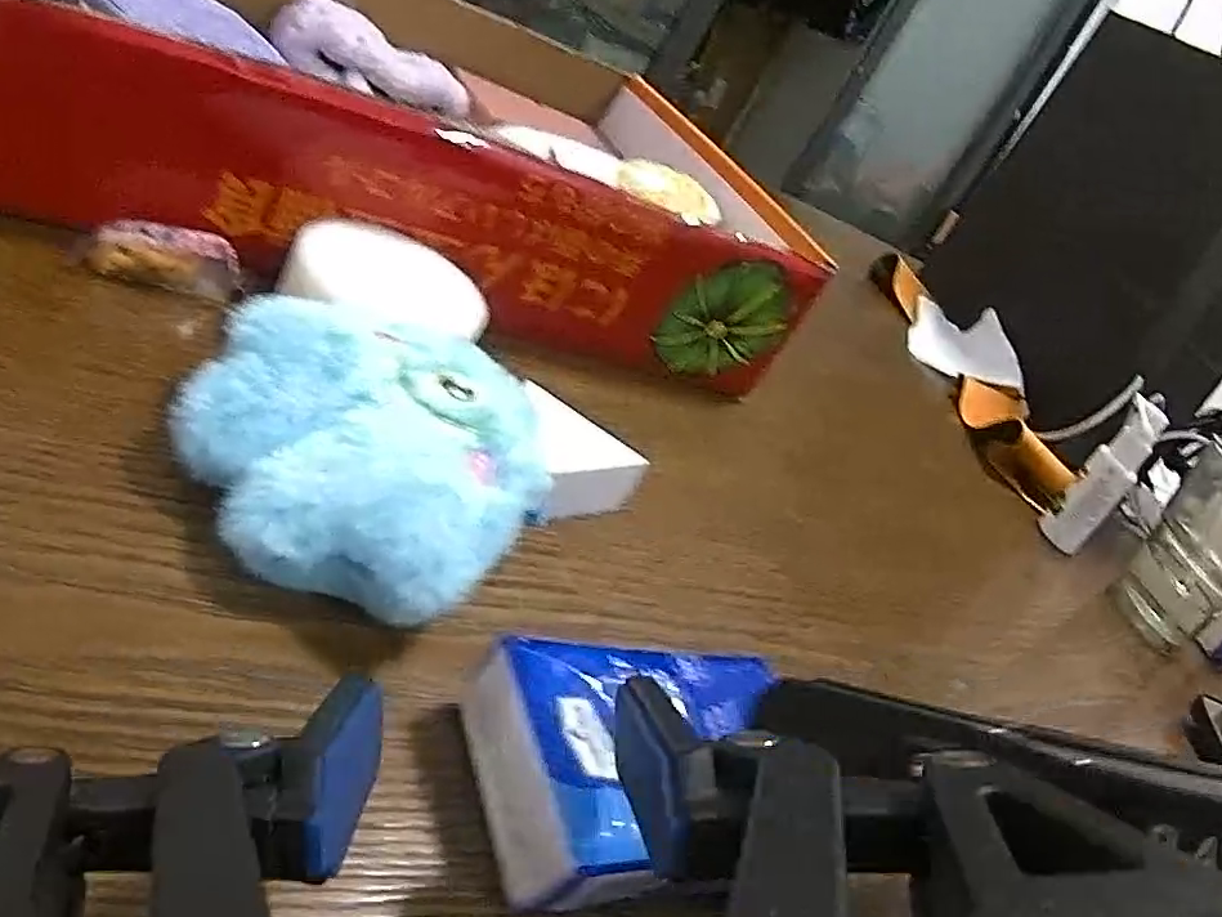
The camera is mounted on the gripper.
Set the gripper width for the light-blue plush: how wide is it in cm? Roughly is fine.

8cm

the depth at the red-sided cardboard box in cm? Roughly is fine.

25cm

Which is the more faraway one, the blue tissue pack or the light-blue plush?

The light-blue plush

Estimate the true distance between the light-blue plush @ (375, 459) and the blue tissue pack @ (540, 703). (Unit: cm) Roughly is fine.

6cm

